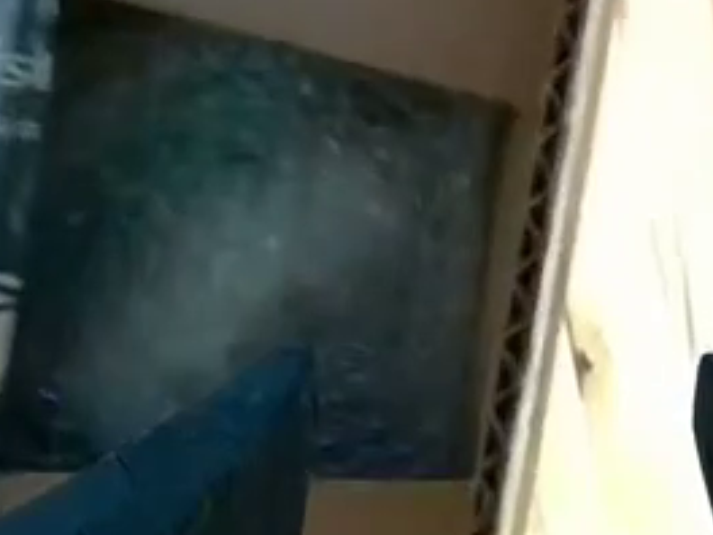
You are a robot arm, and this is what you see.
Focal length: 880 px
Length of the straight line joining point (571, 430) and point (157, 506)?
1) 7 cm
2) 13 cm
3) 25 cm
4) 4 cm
3)

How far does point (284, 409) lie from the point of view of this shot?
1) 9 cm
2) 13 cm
1)

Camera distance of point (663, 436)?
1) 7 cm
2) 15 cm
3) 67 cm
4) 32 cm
4)

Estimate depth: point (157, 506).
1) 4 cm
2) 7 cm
2)

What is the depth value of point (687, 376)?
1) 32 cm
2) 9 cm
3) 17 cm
1)

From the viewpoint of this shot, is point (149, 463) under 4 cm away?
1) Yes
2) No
2)

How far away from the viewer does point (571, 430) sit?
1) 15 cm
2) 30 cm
2)

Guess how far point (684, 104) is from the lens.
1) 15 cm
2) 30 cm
2)

